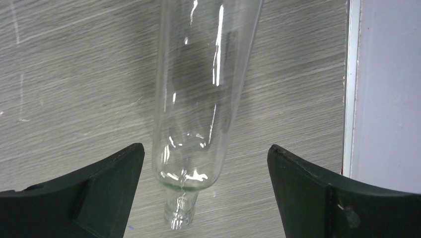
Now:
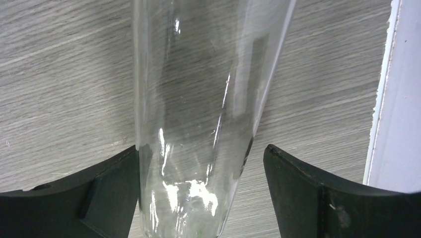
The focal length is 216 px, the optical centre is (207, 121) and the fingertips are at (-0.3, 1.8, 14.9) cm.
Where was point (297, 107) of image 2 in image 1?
[281, 74]
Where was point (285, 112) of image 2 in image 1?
[272, 78]
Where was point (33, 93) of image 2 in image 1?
[69, 57]
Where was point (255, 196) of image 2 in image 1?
[249, 162]
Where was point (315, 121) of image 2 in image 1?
[296, 88]
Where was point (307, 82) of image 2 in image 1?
[288, 52]
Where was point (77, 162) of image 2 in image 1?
[97, 122]
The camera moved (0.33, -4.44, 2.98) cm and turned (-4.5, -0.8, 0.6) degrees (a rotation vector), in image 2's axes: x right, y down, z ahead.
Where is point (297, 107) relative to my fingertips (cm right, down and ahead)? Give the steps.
Match in image 1: (281, 74)
Lens distortion: small
With the camera's turn undone = (281, 74) rotated by (4.5, 0.8, -0.6) degrees = (285, 55)
Parallax in y = 55 - 107 = -52 px
Pixels from centre = 55 - 121 = -66 px
Depth = (focal length * move down - pixels from centre * move ahead) / parallax = (216 * (-4.44) - (-66) * 2.98) / (-52) = (-959.04 - (-196.68)) / (-52) = -762.36 / (-52) = 14.7 cm
Right of the camera = (x - centre x) * depth / focal length = (297 - 207) * 14.7 / 216 = 6.1 cm
Down from the camera = (y - centre y) * depth / focal length = (107 - 121) * 14.7 / 216 = -1.0 cm
Offset = (right, down, depth) - fingertips = (6.1, -1.0, 14.7) - (-0.3, 1.8, 14.9) = (6.4, -2.8, -0.2) cm
Would the fingertips close on that exact spot? no
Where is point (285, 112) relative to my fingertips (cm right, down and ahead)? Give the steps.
Match in image 1: (272, 78)
Lens distortion: small
With the camera's turn undone = (272, 78) rotated by (4.5, 0.8, -0.6) degrees = (276, 59)
Parallax in y = 59 - 112 = -53 px
Pixels from centre = 59 - 121 = -62 px
Depth = (focal length * move down - pixels from centre * move ahead) / parallax = (216 * (-4.44) - (-62) * 2.98) / (-53) = (-959.04 - (-184.76)) / (-53) = -774.28 / (-53) = 14.6 cm
Right of the camera = (x - centre x) * depth / focal length = (285 - 207) * 14.6 / 216 = 5.3 cm
Down from the camera = (y - centre y) * depth / focal length = (112 - 121) * 14.6 / 216 = -0.6 cm
Offset = (right, down, depth) - fingertips = (5.3, -0.6, 14.6) - (-0.3, 1.8, 14.9) = (5.6, -2.4, -0.3) cm
Would the fingertips close on that exact spot? no
